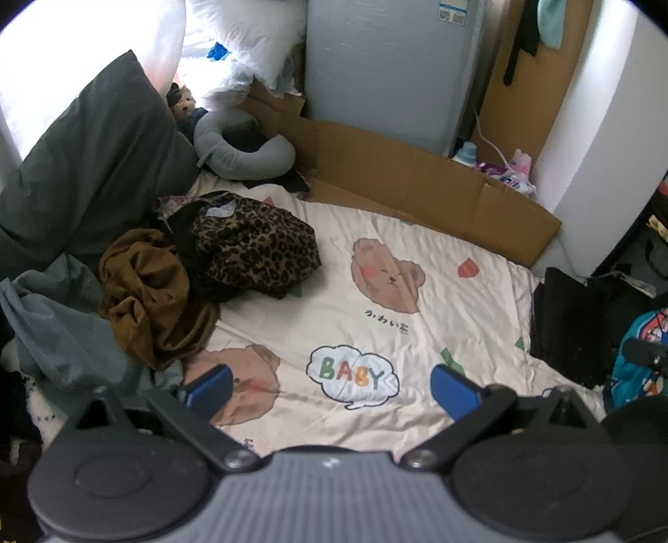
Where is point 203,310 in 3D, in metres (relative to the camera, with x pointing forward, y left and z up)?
(0.600, 0.262, -0.041)

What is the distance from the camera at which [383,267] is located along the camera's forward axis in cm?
73.2

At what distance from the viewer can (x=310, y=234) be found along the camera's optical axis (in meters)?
0.697

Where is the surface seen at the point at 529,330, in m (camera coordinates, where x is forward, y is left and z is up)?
(0.651, -0.493, -0.098)

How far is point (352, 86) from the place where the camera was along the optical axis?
27.55 inches

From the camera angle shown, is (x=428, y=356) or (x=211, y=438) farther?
(x=428, y=356)

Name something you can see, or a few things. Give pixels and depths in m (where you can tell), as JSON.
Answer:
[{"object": "rumpled mustard-brown garment", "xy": [150, 297], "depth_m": 0.524}, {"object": "grey-blue cloth", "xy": [54, 330]}, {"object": "crumpled leopard-print garment", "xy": [255, 251], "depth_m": 0.550}]

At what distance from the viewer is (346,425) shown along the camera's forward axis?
0.518 m

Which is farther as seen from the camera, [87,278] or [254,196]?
[254,196]

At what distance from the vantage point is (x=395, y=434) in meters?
0.513

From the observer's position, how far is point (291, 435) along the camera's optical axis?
1.635 feet

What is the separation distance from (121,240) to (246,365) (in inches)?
15.51

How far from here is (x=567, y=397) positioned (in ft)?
0.244

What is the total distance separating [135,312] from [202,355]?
0.162m

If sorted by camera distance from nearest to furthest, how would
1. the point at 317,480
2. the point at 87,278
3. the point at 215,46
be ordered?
the point at 317,480 → the point at 87,278 → the point at 215,46

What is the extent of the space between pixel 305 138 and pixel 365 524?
96.9cm

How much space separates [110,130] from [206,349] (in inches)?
21.50

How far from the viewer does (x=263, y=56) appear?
24.76 inches
